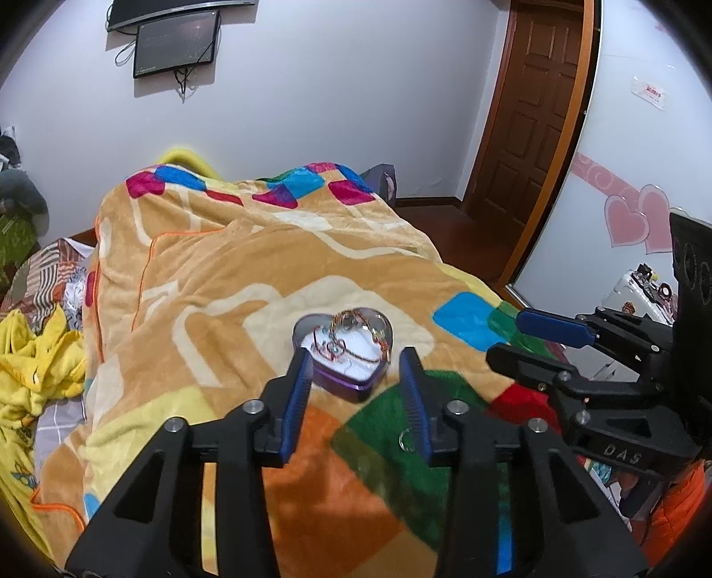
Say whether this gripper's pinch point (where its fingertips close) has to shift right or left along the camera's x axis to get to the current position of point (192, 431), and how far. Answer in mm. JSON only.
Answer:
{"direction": "left", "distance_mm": 52}

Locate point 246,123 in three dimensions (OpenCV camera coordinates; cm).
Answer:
(-55.2, -82.0, 111.6)

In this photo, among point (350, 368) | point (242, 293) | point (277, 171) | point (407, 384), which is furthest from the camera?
point (277, 171)

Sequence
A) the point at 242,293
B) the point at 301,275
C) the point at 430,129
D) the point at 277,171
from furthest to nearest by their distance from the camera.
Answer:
the point at 430,129 → the point at 277,171 → the point at 301,275 → the point at 242,293

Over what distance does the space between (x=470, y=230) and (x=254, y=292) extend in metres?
1.945

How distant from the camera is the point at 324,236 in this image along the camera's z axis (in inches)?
16.54

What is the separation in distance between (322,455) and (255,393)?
0.252 ft

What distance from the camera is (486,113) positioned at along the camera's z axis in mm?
1615

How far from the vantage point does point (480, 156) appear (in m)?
1.816

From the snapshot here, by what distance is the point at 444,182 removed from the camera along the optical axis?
2.027 metres

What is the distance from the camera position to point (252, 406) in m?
0.077

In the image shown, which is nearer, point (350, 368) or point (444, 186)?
point (350, 368)

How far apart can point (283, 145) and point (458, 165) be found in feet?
4.648

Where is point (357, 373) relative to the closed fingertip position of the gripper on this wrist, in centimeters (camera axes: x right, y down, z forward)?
(0.1, 3.9, 9.6)

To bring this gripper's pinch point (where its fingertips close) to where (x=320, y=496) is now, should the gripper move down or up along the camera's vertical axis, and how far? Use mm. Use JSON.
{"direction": "down", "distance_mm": 107}

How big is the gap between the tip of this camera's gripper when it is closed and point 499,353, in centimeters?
7.7

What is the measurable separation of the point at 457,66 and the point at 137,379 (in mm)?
2157

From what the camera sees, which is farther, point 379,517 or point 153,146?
point 153,146

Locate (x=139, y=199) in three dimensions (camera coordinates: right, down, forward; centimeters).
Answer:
(-46.5, -18.7, 42.4)

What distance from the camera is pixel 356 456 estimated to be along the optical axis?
191 millimetres

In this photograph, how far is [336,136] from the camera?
139.5cm

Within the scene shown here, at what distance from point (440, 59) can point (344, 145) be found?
0.913m

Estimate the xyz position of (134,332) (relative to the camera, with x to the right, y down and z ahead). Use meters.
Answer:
(-0.298, 0.061, 0.273)

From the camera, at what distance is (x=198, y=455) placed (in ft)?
0.205

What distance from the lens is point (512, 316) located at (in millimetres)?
361

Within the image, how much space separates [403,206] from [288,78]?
1.266 metres

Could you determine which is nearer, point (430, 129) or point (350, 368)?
point (350, 368)
